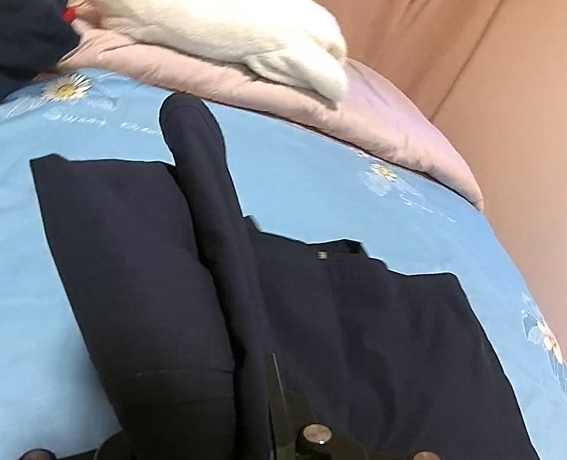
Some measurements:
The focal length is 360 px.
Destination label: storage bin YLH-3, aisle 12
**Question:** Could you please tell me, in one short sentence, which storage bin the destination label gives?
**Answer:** The label gives storage bin YLH-3.

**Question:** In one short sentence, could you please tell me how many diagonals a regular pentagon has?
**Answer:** A regular pentagon has five diagonals.

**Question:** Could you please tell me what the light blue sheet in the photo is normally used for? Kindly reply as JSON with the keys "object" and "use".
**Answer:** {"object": "light blue sheet", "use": "covering a bed"}

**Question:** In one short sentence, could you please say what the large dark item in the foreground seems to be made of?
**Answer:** It seems to be made of smooth, dark fabric.

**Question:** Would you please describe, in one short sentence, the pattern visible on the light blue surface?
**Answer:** It has a printed pattern of white daisy-like flowers with yellow centers.

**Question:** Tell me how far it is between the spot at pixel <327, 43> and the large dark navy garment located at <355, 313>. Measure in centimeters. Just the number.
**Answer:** 55.8

